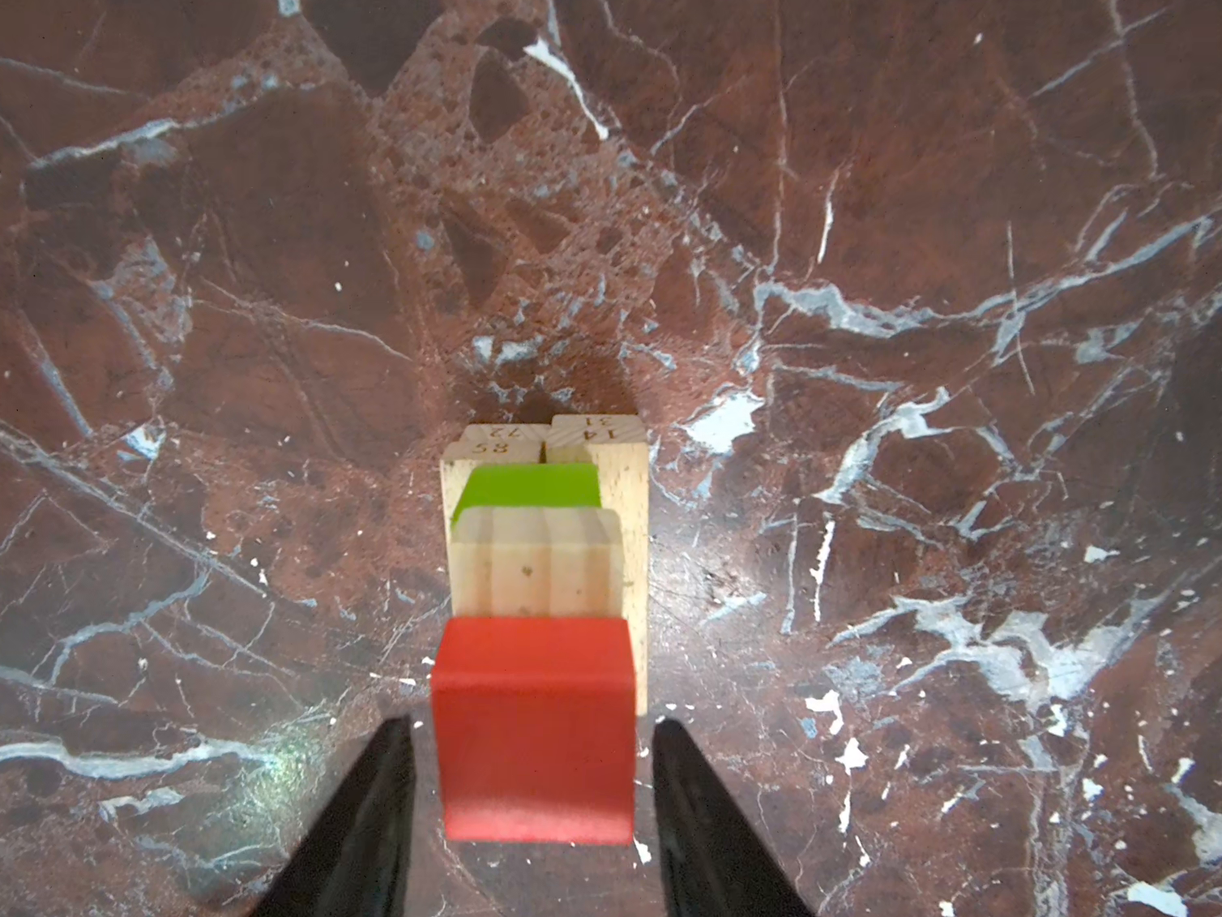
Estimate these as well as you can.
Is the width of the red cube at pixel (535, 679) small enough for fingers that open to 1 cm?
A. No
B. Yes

A

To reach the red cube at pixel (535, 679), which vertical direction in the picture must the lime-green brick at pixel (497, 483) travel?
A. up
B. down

B

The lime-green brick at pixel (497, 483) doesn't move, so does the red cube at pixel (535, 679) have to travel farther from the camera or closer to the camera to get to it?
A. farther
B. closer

A

